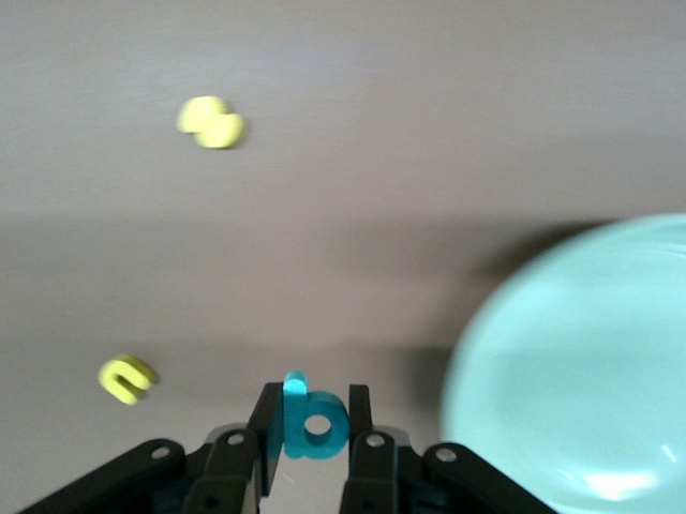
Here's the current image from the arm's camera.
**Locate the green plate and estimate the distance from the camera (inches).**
(x=579, y=365), 8.4 in

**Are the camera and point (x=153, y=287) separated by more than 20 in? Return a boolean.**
false

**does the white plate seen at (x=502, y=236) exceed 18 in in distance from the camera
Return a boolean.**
not in view

